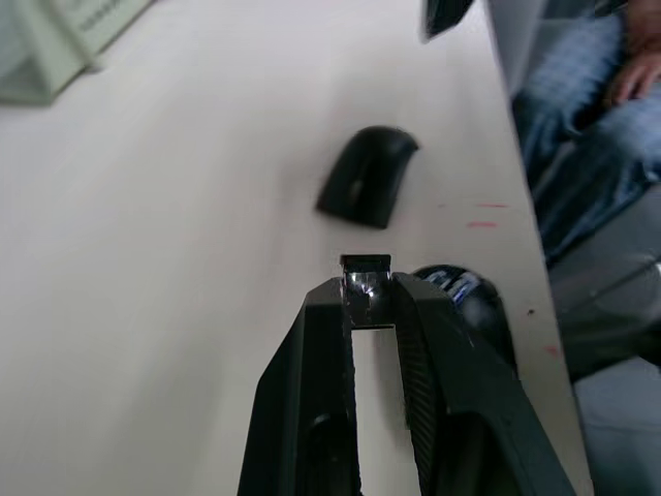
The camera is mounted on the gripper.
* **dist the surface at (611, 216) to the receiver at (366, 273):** 0.887 m
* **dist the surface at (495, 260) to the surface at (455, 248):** 0.026 m
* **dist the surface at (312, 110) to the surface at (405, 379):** 0.331 m
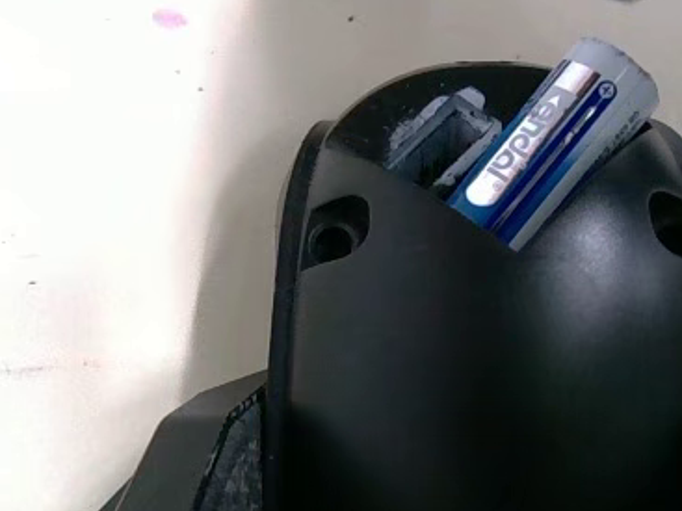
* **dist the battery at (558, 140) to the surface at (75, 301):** 0.069 m
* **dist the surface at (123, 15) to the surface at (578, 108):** 0.078 m
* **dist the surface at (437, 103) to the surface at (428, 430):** 0.043 m
